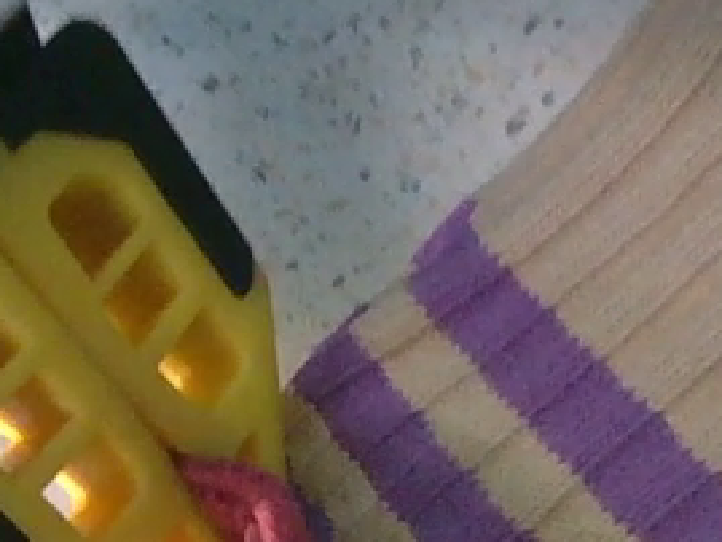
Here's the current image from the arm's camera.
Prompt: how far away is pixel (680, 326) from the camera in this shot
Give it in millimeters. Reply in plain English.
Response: Maybe 144 millimeters.

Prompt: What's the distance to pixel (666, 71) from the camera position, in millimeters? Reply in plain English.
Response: Roughly 156 millimeters from the viewpoint.

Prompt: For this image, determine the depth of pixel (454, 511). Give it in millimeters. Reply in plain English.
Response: Pixel (454, 511) sits about 144 millimeters away.

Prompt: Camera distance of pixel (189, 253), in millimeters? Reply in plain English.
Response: Approximately 126 millimeters.

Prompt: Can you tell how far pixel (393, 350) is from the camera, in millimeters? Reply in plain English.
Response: Maybe 156 millimeters.

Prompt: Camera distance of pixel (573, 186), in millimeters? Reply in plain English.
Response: Close to 157 millimeters.

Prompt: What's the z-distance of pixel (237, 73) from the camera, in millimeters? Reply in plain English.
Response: It's about 197 millimeters away.

